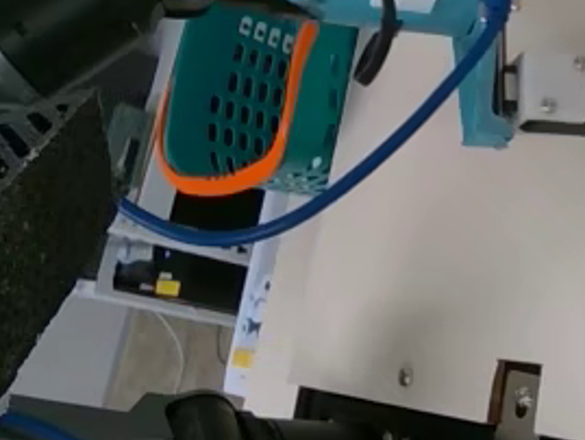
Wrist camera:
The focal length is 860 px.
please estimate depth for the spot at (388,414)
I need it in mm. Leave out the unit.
626

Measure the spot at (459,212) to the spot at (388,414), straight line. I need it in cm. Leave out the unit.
15.3

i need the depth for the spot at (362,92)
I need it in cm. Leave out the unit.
76.0

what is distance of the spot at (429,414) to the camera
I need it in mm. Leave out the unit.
592

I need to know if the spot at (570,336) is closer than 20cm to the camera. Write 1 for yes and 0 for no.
0

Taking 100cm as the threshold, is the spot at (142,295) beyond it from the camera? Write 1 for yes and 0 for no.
1

